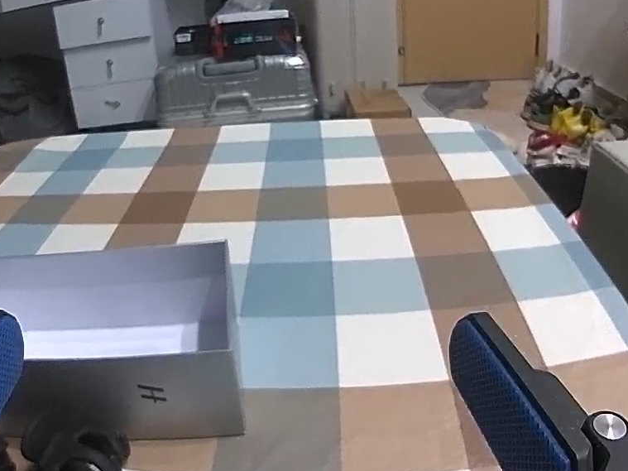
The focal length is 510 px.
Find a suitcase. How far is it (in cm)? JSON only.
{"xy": [260, 88], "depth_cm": 149.5}
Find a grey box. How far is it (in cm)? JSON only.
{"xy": [131, 335], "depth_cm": 31.9}
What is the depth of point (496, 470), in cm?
19.5
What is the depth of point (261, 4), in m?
1.711
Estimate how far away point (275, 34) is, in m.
1.456
